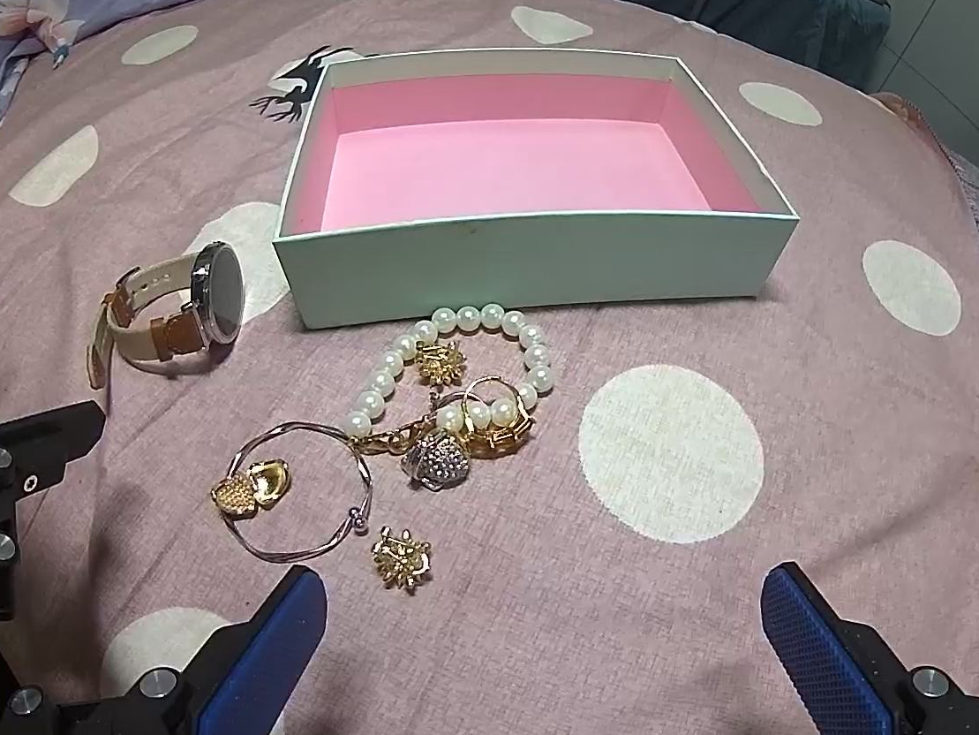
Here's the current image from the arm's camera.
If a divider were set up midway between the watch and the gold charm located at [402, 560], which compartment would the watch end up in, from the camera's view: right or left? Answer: Left.
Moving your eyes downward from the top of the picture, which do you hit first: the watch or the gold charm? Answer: The watch.
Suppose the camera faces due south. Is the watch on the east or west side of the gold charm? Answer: East.
